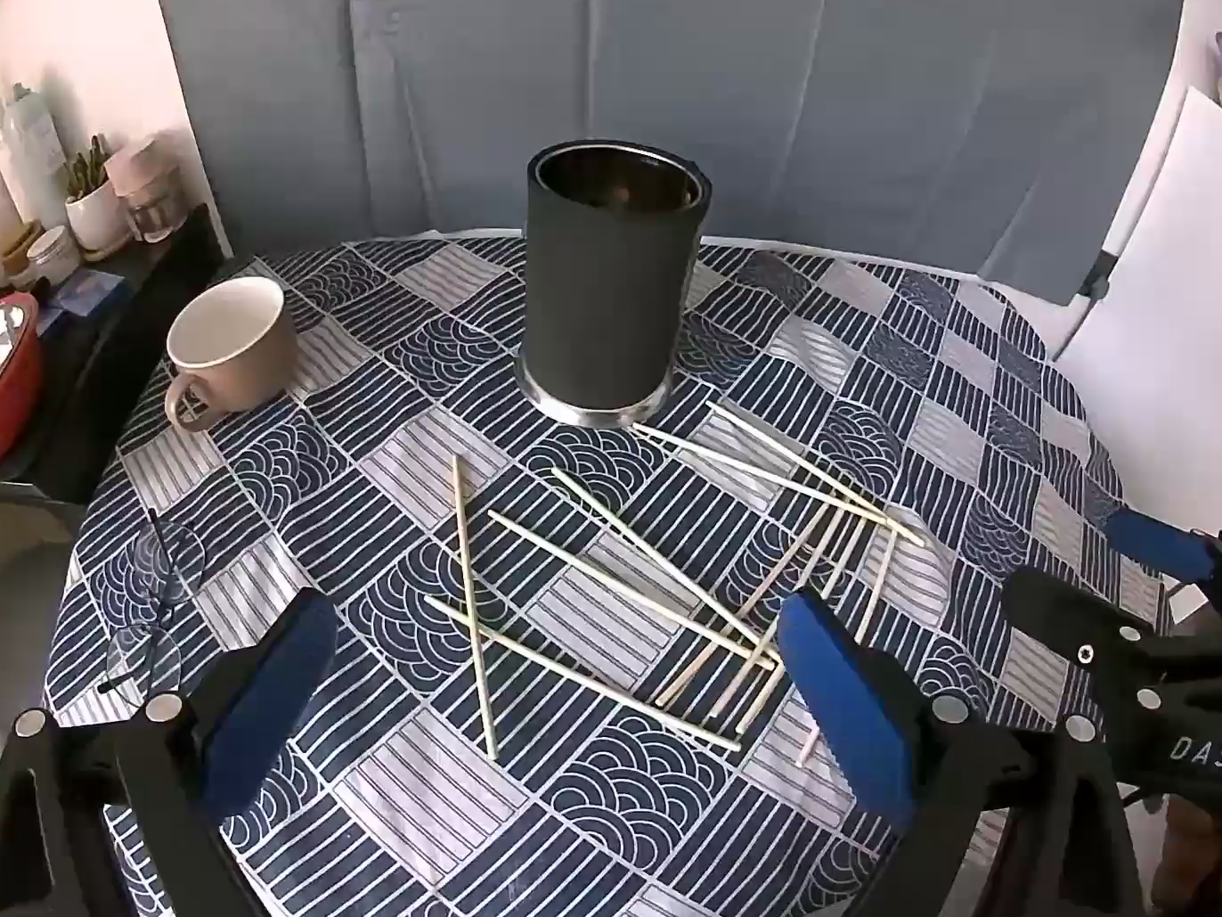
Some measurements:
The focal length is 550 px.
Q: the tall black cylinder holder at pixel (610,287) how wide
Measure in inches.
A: ~3.9 inches.
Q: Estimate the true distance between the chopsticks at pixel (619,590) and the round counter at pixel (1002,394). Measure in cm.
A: ~47.0 centimetres.
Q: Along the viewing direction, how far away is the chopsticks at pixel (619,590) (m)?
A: ~0.302 metres.
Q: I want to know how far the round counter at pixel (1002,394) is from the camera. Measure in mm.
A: ~432 millimetres.
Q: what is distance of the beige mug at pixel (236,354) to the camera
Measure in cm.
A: ~32.0 centimetres.
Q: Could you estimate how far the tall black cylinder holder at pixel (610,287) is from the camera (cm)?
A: ~29.7 centimetres.
